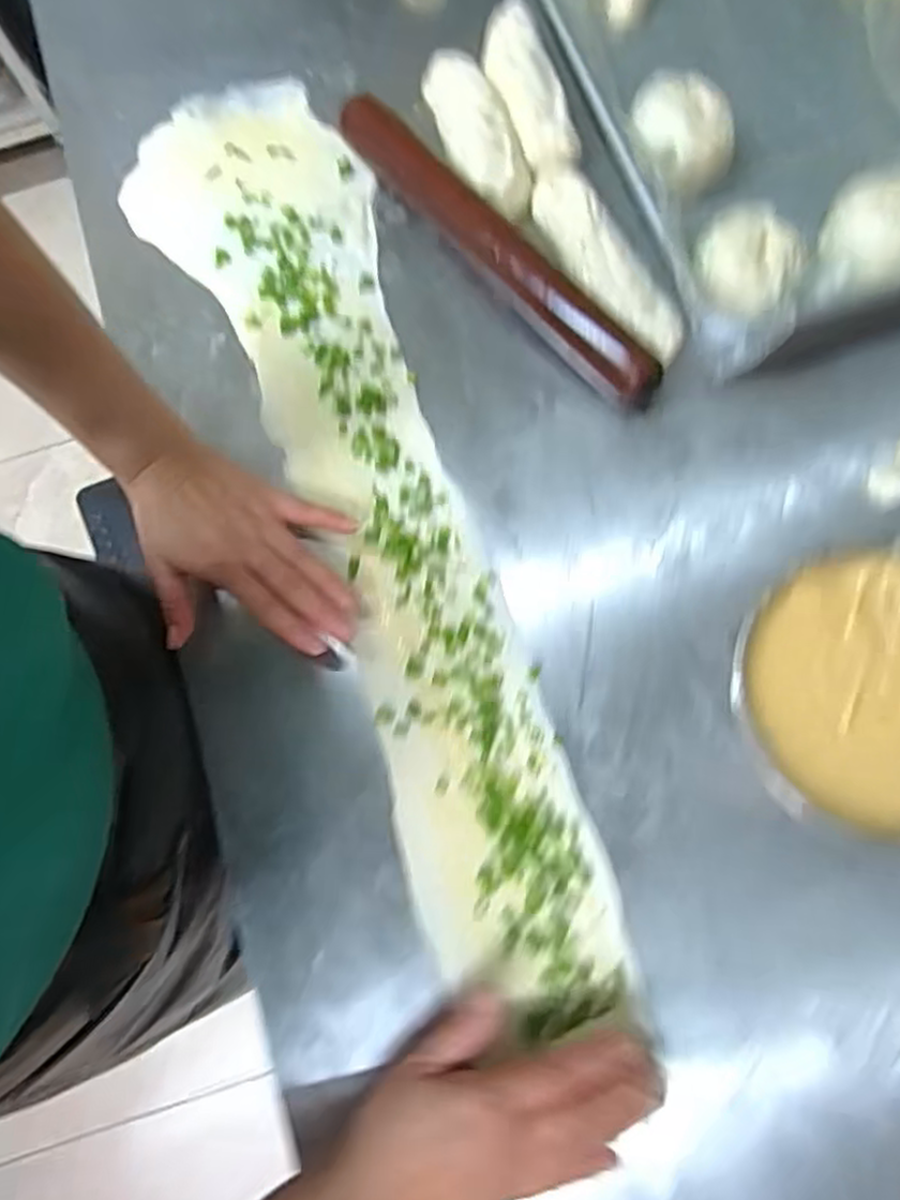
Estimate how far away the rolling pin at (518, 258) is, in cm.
55.1
